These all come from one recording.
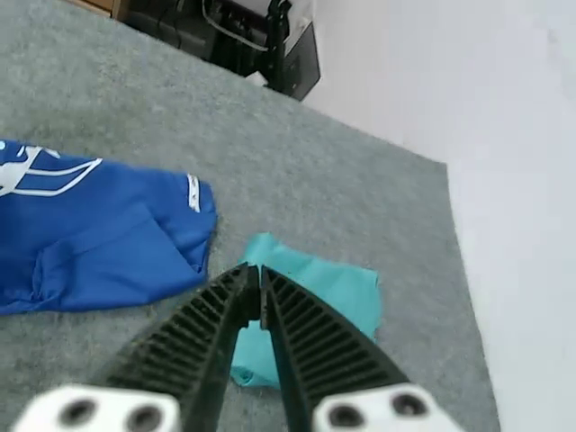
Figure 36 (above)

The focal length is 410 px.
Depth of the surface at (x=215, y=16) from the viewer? 71.2 inches
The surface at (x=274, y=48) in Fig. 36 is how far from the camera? 71.2 inches
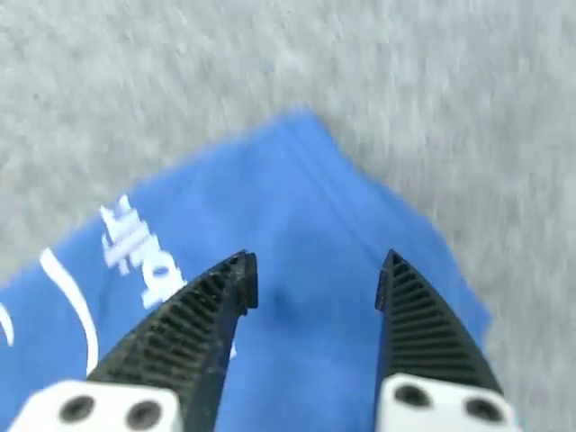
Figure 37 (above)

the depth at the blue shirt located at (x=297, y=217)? 7.0 inches
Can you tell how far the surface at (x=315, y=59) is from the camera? 7.2 inches
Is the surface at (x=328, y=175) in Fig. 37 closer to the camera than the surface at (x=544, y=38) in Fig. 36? yes
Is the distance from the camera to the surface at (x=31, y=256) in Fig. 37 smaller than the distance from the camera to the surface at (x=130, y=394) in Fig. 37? no
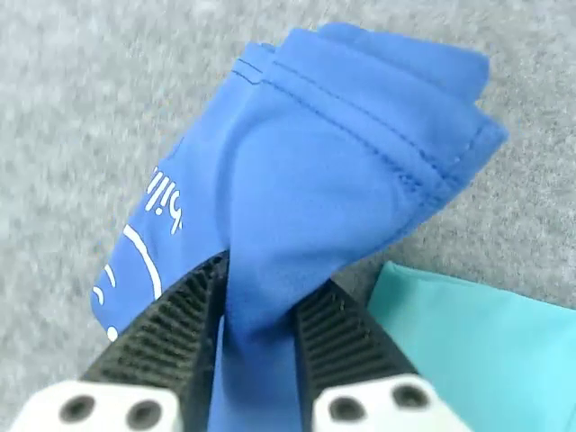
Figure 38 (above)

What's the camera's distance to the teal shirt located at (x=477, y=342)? 9.6 inches
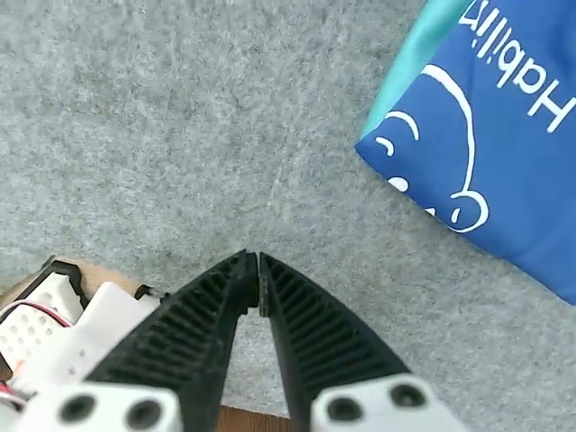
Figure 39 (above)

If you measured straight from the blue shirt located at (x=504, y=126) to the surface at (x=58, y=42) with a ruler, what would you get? 8.6 inches
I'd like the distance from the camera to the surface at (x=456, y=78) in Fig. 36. 30.5 inches
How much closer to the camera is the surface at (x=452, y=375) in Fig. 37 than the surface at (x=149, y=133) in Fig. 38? 6.0 inches
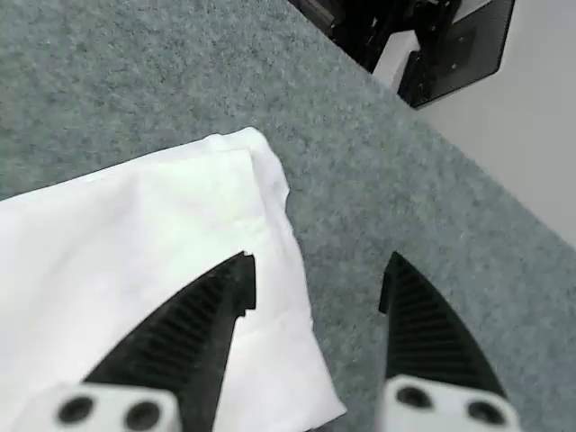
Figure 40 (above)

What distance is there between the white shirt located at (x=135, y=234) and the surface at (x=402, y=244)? 6.6 inches
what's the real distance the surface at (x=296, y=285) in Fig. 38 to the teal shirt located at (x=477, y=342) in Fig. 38 7.1 inches
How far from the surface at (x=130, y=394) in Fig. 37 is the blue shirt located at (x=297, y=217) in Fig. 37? 4.4 inches
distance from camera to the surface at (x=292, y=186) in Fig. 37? 7.0 inches
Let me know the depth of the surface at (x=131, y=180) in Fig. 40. 8.0 inches
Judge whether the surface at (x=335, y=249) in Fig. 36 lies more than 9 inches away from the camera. yes
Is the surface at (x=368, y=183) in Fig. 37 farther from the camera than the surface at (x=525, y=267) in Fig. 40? no
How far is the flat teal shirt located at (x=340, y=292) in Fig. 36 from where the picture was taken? 17.8 inches
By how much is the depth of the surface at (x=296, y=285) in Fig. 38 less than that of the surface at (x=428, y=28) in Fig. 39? 3.1 inches
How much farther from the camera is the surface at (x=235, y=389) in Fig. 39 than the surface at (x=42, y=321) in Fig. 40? 4.4 inches
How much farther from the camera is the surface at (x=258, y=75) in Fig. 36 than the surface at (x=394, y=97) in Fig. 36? 31.2 inches
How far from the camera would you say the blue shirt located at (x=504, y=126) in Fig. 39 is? 7.7 inches
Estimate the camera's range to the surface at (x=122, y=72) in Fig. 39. 8.2 inches
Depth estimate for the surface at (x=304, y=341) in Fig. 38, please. 3.9 inches
